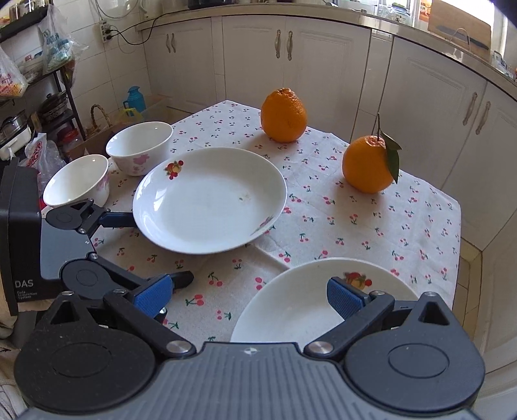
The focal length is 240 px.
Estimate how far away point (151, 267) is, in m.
0.242
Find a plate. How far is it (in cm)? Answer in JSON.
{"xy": [210, 200], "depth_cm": 30.6}
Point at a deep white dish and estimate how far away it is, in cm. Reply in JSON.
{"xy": [142, 145], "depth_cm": 36.5}
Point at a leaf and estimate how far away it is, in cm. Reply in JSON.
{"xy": [392, 155], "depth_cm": 25.8}
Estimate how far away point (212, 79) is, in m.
1.223
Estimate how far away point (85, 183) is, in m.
0.306
